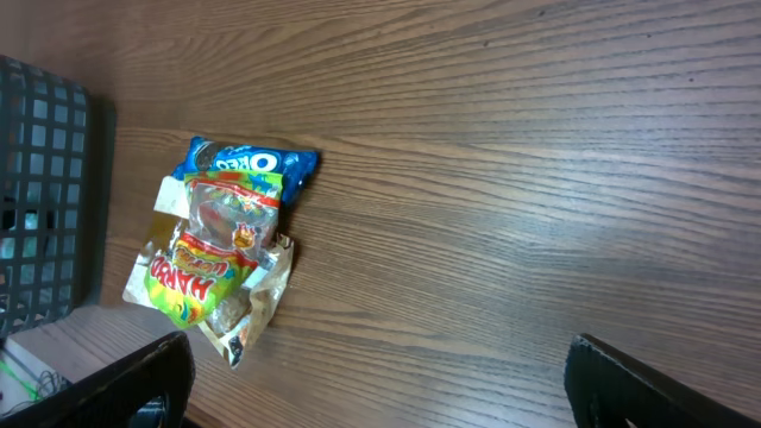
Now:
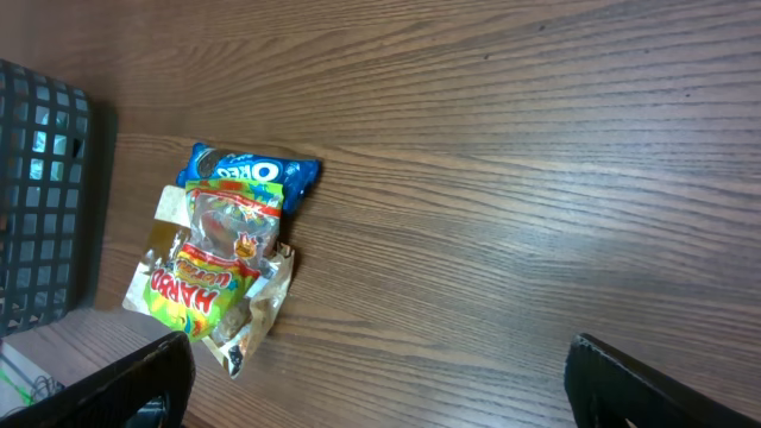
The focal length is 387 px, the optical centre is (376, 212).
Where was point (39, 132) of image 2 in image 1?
[38, 126]
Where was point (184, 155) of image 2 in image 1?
[183, 148]
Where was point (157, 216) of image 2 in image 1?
[156, 208]
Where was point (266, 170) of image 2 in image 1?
[265, 161]
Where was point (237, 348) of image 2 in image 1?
[237, 339]
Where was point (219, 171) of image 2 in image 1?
[218, 163]
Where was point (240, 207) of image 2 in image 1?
[239, 197]
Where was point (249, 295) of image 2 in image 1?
[248, 285]
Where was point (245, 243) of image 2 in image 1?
[244, 233]
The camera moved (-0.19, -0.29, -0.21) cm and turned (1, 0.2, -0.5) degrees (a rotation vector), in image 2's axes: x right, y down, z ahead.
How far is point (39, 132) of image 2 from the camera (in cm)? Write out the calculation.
In image 1: (38, 126)
Lens distortion: small
Without the rotation = (38, 126) rotated by (-1, -0.2, 0.5) degrees = (38, 130)
Parallax in y = 130 - 132 = -2 px, too small to triangulate
Depth by eye ≈ 50.0 cm
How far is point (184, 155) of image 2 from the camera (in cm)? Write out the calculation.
In image 1: (183, 148)
Lens distortion: small
Without the rotation = (183, 148) rotated by (-1, -0.2, 0.5) degrees = (182, 153)
Parallax in x = 182 - 184 = -2 px, too small to triangulate
Depth by eye ≈ 51.1 cm
